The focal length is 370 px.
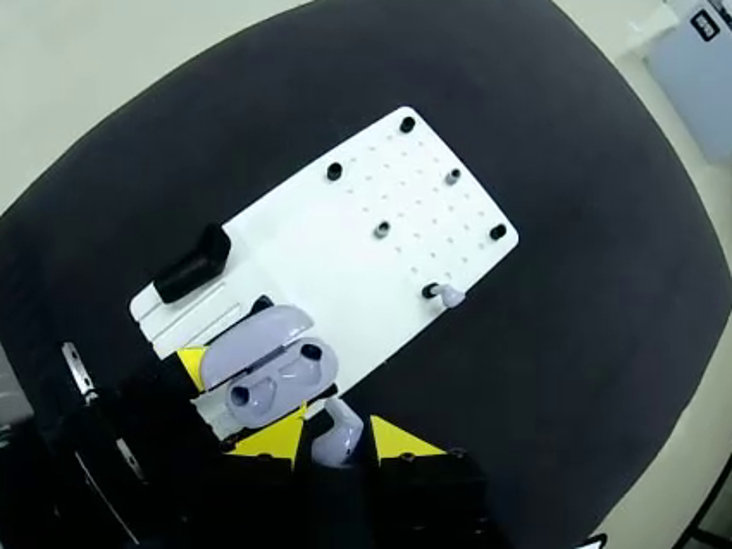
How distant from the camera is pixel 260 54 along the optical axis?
0.306 m

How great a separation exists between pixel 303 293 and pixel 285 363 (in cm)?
13.7

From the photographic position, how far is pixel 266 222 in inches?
10.74

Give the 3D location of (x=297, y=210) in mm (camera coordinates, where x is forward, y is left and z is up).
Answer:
(278, 53, 50)

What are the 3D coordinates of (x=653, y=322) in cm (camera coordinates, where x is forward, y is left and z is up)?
(32.0, -33.1, -5.0)

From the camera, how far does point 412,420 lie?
0.874 feet

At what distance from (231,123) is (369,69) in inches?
5.58

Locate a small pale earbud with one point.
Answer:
(338, 436)

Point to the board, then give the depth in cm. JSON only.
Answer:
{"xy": [371, 226], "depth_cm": 28.4}

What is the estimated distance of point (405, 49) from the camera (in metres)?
0.329

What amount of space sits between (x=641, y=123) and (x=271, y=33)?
19.43 inches

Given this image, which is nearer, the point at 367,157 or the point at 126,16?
the point at 367,157

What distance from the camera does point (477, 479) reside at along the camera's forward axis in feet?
0.247

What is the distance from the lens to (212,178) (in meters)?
0.278

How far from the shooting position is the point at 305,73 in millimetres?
308

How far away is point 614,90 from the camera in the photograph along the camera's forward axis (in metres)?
0.376

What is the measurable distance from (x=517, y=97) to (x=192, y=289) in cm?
36.8

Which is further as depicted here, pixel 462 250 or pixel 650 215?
pixel 650 215

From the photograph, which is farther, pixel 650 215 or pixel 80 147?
pixel 650 215

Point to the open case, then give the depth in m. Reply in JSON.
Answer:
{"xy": [262, 372], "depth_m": 0.131}
